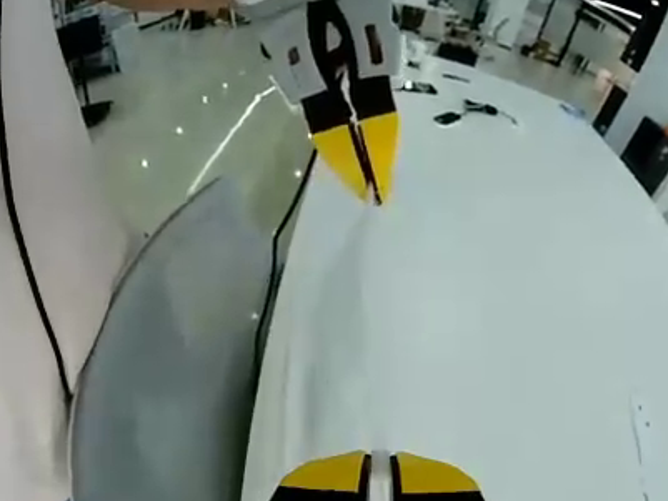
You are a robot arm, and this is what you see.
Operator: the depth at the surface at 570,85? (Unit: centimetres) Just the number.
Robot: 475.1
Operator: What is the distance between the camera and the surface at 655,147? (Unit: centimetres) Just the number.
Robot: 171.4
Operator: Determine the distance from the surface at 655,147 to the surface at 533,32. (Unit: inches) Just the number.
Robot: 195.8
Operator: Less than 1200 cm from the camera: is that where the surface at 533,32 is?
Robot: yes
